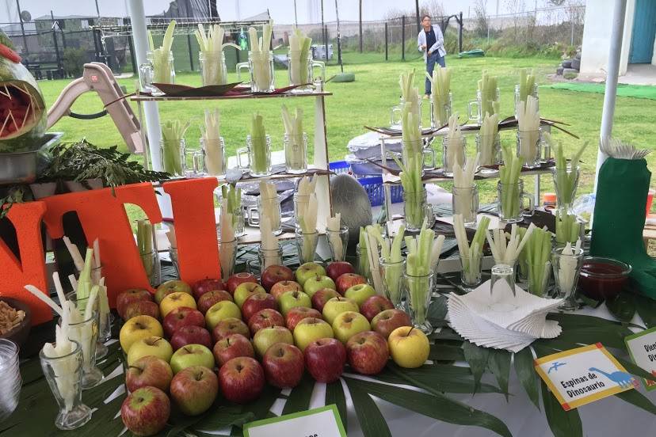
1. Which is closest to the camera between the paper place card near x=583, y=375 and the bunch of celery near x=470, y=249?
paper place card
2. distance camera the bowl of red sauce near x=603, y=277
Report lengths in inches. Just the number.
65.3
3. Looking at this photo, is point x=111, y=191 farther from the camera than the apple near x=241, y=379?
Yes
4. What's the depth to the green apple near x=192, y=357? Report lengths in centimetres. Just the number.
136.5
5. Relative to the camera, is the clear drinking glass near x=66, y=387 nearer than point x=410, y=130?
Yes
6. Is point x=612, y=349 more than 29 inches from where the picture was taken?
Yes
